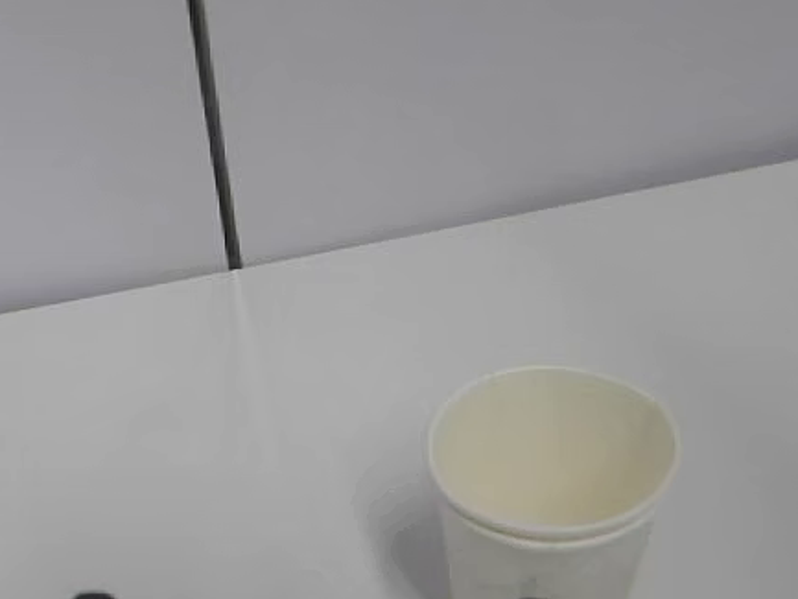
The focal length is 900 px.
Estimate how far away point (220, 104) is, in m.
0.480
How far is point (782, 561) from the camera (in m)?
0.320
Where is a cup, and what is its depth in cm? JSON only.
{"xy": [551, 459], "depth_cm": 29.9}
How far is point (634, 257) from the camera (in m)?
0.493
